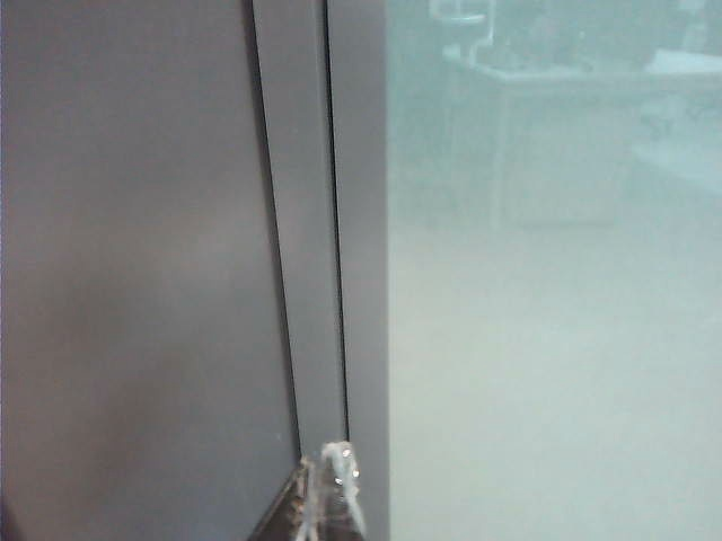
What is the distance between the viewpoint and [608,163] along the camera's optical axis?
0.901 ft

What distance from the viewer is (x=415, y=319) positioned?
312mm

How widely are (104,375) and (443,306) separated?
200 mm

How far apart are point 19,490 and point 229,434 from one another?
0.139 m

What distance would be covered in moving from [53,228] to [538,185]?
0.820 feet

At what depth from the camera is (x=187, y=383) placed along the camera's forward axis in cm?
29.9

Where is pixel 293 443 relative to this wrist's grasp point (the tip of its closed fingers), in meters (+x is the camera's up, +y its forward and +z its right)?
(-0.074, 0.231, -0.038)

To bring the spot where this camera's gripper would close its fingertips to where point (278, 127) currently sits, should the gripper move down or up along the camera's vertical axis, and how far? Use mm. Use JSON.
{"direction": "up", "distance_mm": 102}

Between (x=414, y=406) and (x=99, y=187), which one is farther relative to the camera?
(x=414, y=406)

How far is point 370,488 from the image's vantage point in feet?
1.133

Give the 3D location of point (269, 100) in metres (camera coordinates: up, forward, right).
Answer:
(0.075, 0.230, -0.044)

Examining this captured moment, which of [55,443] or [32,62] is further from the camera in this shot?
[55,443]

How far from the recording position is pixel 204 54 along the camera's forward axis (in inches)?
8.83

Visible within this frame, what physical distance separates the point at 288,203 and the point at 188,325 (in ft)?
0.302

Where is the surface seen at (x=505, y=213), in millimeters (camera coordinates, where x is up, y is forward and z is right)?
(31, 287, 77)

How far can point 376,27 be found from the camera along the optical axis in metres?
0.218

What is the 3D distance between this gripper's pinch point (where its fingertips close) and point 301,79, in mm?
179

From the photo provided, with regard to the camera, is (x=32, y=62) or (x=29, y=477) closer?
(x=32, y=62)

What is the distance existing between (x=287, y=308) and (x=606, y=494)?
29.4 centimetres

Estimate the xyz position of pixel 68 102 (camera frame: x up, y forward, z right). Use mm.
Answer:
(74, 228, -133)

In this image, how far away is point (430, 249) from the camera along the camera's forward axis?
29.3 centimetres

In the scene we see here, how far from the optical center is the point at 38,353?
0.927 ft

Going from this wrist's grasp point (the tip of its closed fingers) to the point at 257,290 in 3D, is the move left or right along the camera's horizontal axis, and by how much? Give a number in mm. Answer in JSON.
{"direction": "left", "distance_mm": 50}

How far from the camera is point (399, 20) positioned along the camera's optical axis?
0.767ft

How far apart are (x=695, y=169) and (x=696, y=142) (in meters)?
0.015
